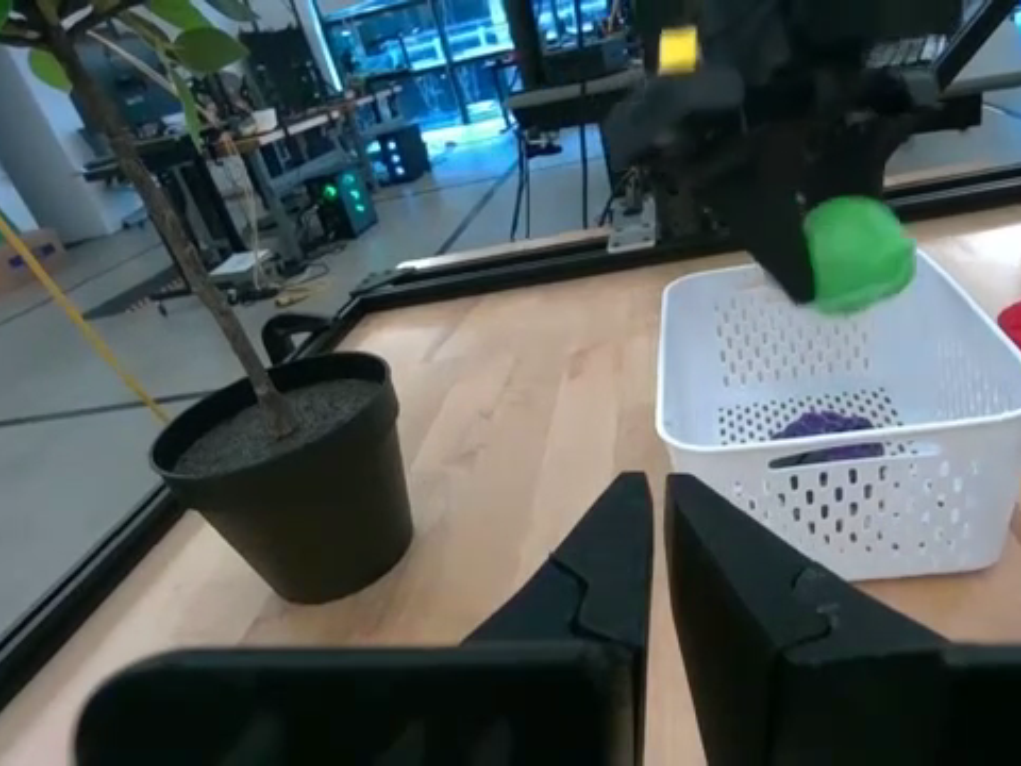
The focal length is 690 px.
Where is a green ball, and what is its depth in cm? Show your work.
Pixel: (860, 245)
Endpoints: (852, 196), (869, 305)
Apparent size = √((869 − 852)² + (305 − 196)²) = 110 px
Actual size ≈ 4.9 cm
Distance from the camera = focal length × actual size / apparent size = 690 × 4.9 / 110 = 30.7 cm
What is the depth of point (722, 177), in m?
0.295
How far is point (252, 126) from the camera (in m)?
3.661
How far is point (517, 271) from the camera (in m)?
0.740
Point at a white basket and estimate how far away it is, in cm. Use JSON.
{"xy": [913, 364], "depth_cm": 39.1}
